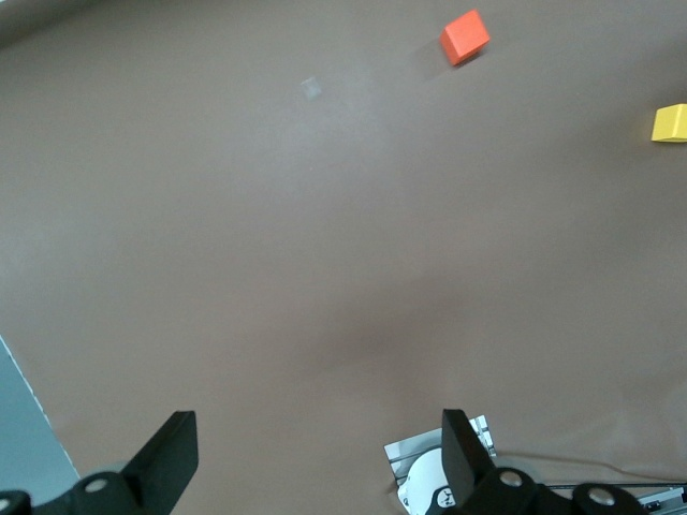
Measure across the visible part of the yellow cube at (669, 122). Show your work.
True span ~ 5.4 cm
Edge pixels: (669, 106), (669, 142)
Span in the image = 142 - 106 = 36 px
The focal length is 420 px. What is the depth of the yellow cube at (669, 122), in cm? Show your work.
Depth = focal length * true span / span in the image = 420 * 5.4 / 36 = 63.0 cm
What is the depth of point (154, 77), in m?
0.66
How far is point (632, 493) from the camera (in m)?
0.79
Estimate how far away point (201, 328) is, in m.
0.74
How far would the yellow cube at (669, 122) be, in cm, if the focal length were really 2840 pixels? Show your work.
Depth = focal length * true span / span in the image = 2840 * 5.4 / 36 = 426.0 cm
